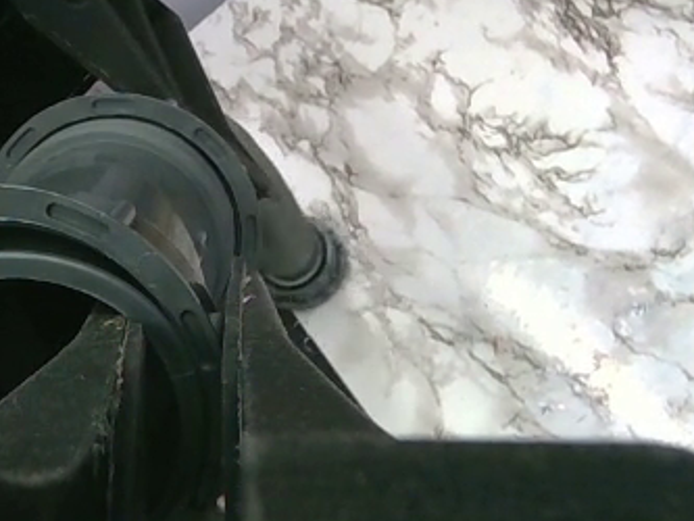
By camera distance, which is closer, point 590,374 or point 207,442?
point 207,442

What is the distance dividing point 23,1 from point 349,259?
17.20 inches

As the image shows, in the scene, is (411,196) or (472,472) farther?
(411,196)

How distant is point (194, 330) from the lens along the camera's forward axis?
124 millimetres

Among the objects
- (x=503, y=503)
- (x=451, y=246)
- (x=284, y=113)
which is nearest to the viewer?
(x=503, y=503)

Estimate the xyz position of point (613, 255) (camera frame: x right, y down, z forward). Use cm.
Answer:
(16.3, -0.5, 53.5)

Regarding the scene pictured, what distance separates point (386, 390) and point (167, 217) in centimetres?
41.1

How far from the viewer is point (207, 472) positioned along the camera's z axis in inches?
5.10

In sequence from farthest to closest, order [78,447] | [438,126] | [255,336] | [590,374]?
[438,126]
[590,374]
[255,336]
[78,447]

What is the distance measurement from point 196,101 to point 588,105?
0.43 metres

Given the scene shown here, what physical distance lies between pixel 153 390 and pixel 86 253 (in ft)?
0.08

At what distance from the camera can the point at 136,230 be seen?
133 millimetres

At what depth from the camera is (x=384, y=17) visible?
0.71 m

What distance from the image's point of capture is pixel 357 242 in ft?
2.00

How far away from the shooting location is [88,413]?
84mm

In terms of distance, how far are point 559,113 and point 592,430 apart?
0.736 feet

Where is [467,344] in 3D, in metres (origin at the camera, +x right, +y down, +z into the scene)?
(0.075, 0.053, 0.544)

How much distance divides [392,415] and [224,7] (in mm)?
467

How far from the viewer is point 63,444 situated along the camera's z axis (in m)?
0.07

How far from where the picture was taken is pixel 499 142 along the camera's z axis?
0.60 m

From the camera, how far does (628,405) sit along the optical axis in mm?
492

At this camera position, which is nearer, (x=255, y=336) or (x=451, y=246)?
(x=255, y=336)

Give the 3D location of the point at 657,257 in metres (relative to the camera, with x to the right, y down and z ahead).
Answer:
(0.185, -0.003, 0.524)
